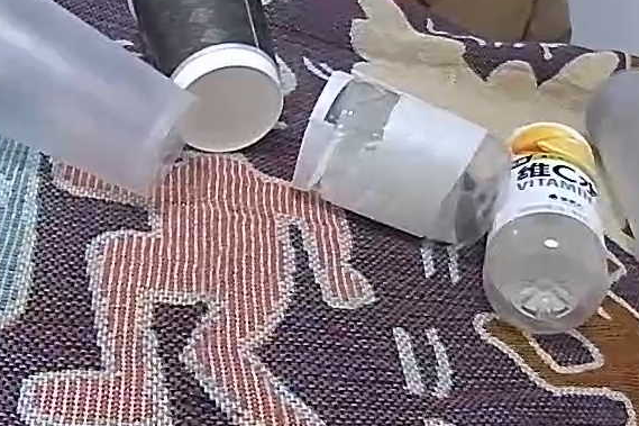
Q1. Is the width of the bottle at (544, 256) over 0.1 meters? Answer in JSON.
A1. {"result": false}

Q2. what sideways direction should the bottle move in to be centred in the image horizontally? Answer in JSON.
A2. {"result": "left"}

